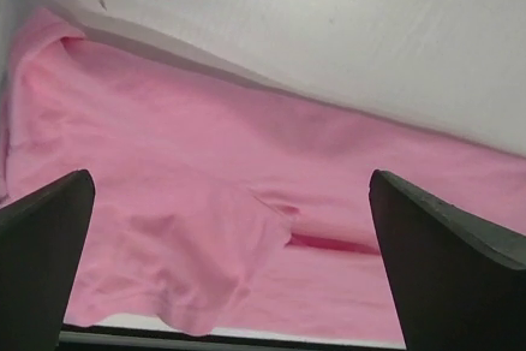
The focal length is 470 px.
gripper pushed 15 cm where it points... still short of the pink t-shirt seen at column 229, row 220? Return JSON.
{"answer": false}
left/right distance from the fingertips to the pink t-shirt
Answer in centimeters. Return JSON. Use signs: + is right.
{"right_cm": 0.7}
